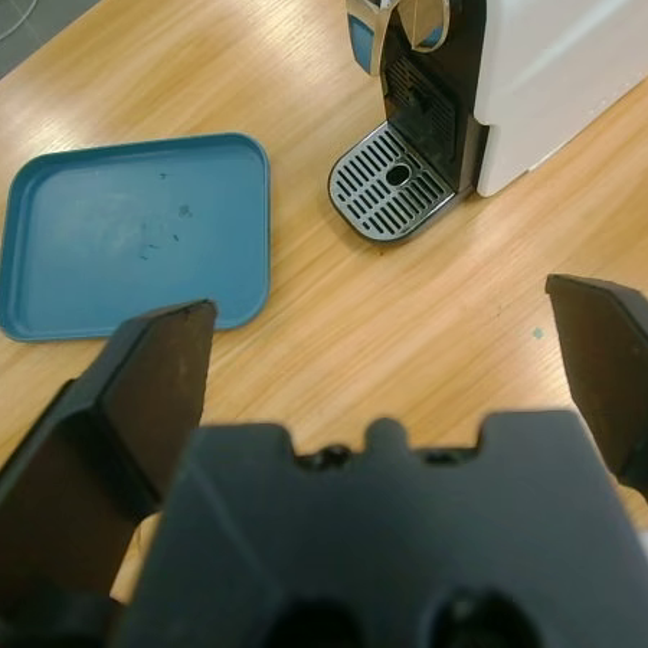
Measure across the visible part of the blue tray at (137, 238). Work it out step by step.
Actual span ≈ 24.1 cm
Edge pixels: (2, 246), (269, 228)
Span in the image = sqrt((269 - 2)^2 + (246 - 228)^2) = 268 px
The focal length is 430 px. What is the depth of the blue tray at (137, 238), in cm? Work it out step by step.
Distance = focal length * actual span / span in the image = 430 * 24.1 / 268 = 38.7 cm
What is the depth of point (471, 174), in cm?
30.2
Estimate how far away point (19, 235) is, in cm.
37.7
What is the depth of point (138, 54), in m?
0.401
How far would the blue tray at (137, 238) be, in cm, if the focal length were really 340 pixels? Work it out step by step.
Distance = focal length * actual span / span in the image = 340 * 24.1 / 268 = 30.6 cm
